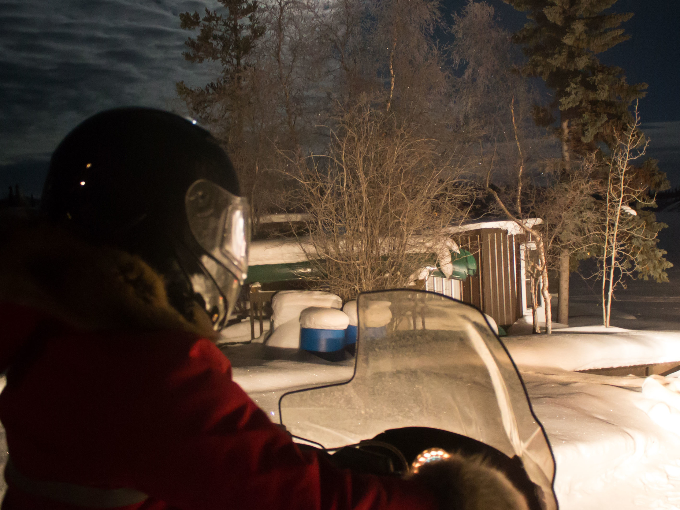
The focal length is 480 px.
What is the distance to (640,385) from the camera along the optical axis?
4.94 meters

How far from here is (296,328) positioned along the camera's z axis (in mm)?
8227

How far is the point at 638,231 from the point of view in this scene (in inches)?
561

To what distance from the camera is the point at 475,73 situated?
52.8 ft

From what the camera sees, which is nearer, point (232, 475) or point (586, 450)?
point (232, 475)

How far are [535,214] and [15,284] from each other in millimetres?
15036

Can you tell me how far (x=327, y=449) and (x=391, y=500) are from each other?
56cm

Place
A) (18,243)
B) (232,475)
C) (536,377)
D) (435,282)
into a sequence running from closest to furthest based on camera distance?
(232,475)
(18,243)
(536,377)
(435,282)

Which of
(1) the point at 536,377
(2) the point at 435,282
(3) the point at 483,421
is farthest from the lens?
(2) the point at 435,282

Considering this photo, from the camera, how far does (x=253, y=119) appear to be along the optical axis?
620 inches

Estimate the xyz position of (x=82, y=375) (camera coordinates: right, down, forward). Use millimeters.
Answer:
(-352, 165, 646)

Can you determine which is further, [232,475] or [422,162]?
[422,162]

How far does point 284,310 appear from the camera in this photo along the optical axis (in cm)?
873

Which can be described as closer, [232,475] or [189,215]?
[232,475]

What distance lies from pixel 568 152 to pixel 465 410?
1599 cm

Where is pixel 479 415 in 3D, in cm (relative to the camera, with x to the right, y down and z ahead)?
(37, 42, 126)

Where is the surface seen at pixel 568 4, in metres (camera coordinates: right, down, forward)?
(7.03, -7.71, 14.74)

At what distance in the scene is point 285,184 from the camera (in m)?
15.6

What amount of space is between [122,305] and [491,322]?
984 millimetres

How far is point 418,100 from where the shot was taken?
51.3 ft

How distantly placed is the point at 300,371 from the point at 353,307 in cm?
333

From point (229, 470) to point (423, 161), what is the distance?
10.4 metres

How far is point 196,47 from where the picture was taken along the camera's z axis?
17.9 metres
